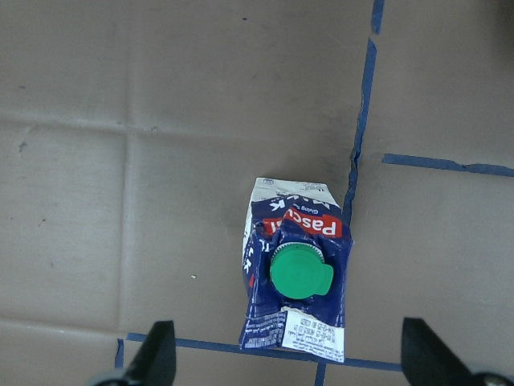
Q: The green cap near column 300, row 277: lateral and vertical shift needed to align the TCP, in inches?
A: Right 0.4 inches; up 0.2 inches
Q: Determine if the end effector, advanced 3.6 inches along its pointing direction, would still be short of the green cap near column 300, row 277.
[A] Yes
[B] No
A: B
